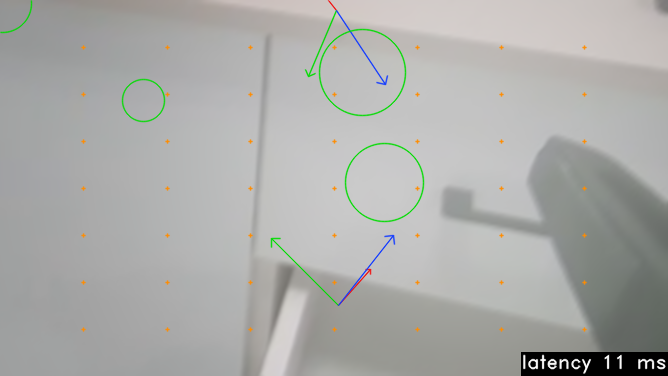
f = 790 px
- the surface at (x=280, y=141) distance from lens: 56.6 centimetres
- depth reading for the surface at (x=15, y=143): 60.2 centimetres
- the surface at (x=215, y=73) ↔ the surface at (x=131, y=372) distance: 36.6 centimetres
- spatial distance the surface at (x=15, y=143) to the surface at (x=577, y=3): 41.6 centimetres
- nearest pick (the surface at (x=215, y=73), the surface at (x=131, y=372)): the surface at (x=215, y=73)
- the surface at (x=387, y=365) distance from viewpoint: 78.4 centimetres
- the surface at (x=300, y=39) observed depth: 51.4 centimetres
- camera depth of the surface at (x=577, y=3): 53.5 centimetres
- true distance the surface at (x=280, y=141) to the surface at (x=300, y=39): 8.2 centimetres
